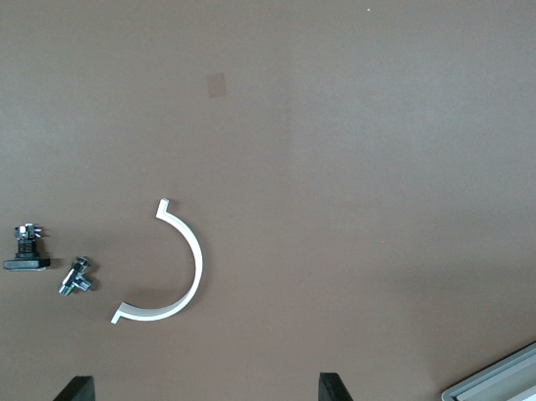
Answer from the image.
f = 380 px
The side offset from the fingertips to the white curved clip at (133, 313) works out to 5.2in left.
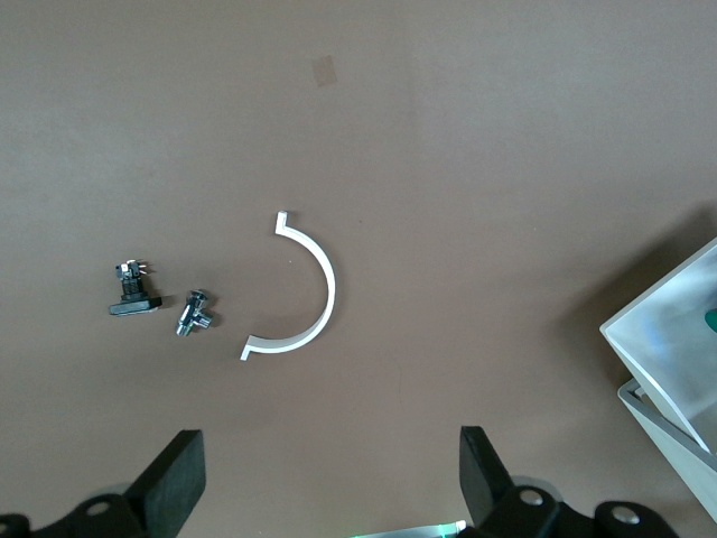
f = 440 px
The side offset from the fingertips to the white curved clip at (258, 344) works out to 4.7in left.
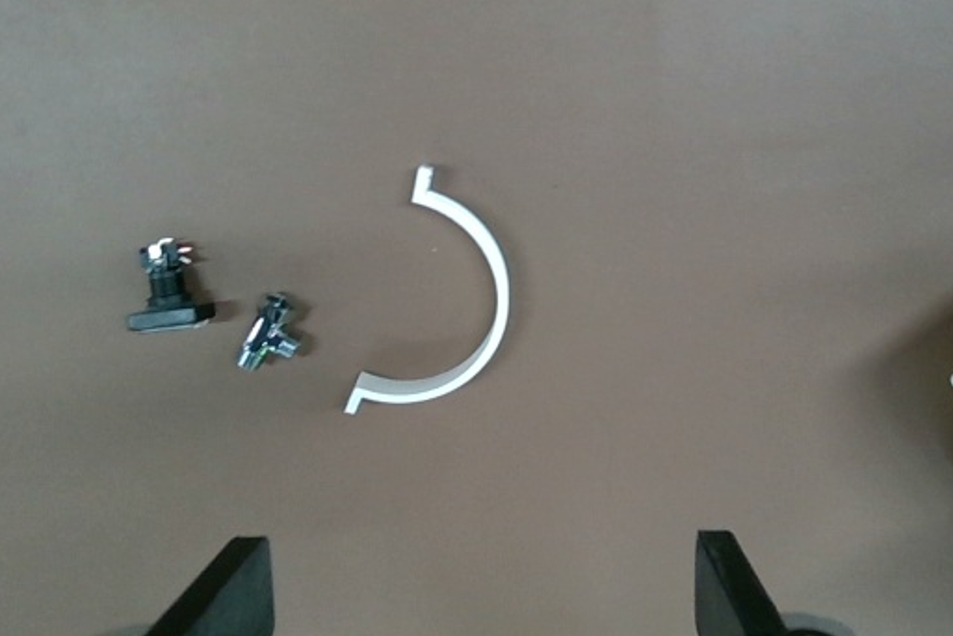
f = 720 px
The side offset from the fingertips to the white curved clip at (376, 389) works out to 4.2in left.
